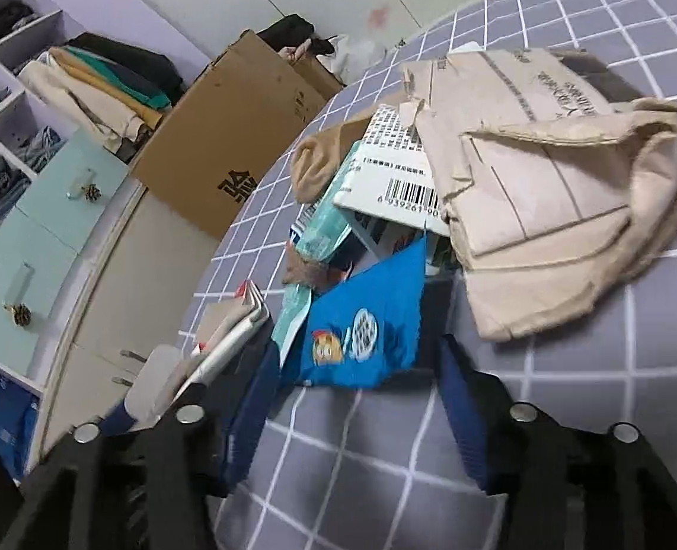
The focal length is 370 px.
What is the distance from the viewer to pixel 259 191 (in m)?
0.347

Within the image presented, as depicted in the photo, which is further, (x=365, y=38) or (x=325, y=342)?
(x=365, y=38)

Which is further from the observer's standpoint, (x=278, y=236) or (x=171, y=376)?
(x=278, y=236)

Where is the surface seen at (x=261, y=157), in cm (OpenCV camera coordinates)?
(-19.7, -29.3, 87.2)

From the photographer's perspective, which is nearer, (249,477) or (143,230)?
(249,477)

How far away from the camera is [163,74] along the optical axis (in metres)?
1.042

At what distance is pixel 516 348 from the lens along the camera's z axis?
4.24 inches

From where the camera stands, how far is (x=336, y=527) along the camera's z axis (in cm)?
11.5

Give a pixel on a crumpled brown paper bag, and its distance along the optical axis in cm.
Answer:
(549, 194), 9.4 cm

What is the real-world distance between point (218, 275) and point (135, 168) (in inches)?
30.96

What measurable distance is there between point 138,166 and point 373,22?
39.95 inches

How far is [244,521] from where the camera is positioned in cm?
14.4

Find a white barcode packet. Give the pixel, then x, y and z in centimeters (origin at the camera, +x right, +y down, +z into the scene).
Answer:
(401, 182), at (2.1, -3.2, 12.1)

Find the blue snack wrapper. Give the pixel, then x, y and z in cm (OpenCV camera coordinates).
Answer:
(364, 324), at (0.9, 1.8, 12.9)

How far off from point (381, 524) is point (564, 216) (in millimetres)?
117

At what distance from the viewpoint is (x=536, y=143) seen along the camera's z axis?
98mm

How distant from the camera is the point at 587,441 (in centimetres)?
6.3

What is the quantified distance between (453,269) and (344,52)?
3.993ft

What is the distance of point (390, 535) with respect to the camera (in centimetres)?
10.0

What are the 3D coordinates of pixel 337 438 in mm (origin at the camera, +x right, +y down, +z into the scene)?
(-1, 67, 139)
